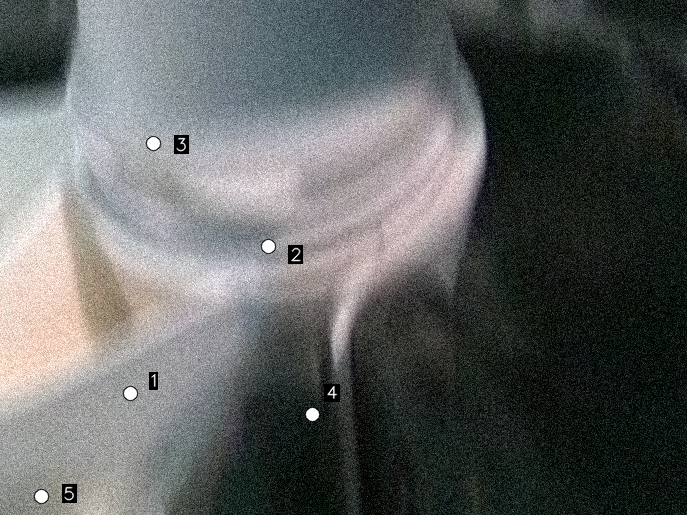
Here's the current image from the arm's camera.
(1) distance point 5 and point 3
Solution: approx 6.7 centimetres
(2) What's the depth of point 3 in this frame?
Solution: Maybe 8.8 centimetres.
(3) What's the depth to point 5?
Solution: Looks like 12.7 centimetres.
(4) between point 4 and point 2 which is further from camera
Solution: Point 2, it's more distant.
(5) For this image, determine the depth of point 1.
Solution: 11.0 centimetres, roughly.
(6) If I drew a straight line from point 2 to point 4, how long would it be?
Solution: That's roughly 2.7 centimetres.
